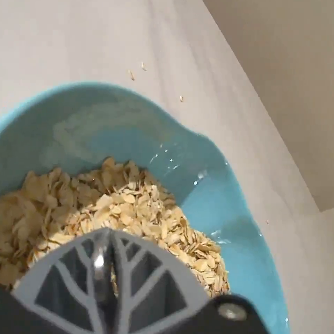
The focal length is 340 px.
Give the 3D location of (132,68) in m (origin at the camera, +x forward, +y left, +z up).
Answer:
(0.280, 0.026, 0.083)

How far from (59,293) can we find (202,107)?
0.352 m

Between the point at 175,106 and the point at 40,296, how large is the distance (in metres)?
0.273

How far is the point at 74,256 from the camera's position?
0.350ft

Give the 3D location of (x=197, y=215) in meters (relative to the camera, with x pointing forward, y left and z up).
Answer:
(0.234, -0.022, -0.033)

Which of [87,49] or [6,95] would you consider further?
[87,49]

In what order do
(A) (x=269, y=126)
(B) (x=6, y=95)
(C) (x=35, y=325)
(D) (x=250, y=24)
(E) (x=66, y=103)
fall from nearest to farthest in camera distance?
(C) (x=35, y=325)
(E) (x=66, y=103)
(B) (x=6, y=95)
(A) (x=269, y=126)
(D) (x=250, y=24)

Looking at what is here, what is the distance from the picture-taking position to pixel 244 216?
9.15 inches

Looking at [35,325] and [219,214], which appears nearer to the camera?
[35,325]

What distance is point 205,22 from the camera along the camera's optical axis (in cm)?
64.8

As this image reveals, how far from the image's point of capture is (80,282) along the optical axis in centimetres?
9.6

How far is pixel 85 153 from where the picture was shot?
151 mm

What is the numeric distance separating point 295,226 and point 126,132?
0.565 meters

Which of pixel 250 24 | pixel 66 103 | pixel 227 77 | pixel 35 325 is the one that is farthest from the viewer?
pixel 250 24

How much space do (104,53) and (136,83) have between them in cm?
4.2

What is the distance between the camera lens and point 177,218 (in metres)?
0.219

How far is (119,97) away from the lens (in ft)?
0.444

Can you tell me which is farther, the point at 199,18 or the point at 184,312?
the point at 199,18

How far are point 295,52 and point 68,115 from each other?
987 mm

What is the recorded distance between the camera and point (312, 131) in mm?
1162

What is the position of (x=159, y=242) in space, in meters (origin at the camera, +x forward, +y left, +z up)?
(0.180, 0.003, -0.040)

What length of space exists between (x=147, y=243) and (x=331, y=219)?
1.484m

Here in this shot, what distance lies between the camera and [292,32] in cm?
92.6
